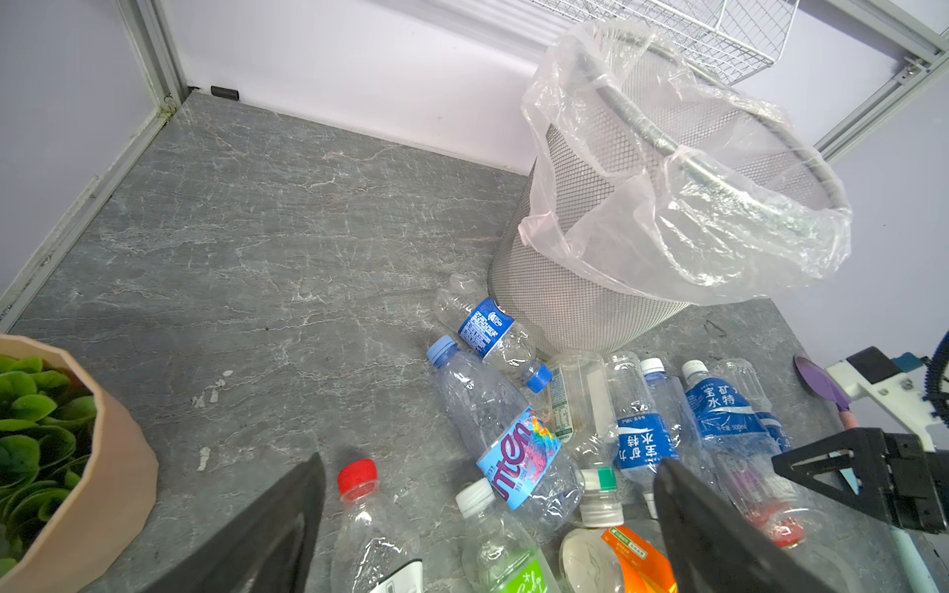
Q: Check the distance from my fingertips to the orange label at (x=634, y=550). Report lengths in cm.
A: My estimate: 30.6 cm.
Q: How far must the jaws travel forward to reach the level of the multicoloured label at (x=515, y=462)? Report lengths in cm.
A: The multicoloured label at (x=515, y=462): 14.4 cm.
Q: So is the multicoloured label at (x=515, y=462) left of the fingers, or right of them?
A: Looks like right.
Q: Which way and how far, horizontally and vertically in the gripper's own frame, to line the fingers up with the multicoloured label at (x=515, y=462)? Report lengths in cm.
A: You'd move 3.5 cm to the right and 17.8 cm down.
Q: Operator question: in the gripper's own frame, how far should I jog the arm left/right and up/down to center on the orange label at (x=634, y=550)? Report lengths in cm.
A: The alignment correction needed for the orange label at (x=634, y=550) in gripper coordinates is 14.3 cm to the right and 24.7 cm down.
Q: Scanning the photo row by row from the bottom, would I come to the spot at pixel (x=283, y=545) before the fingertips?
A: Yes.
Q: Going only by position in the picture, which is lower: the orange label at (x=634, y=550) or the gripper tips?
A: In the picture, the orange label at (x=634, y=550) appears lower than the gripper tips.
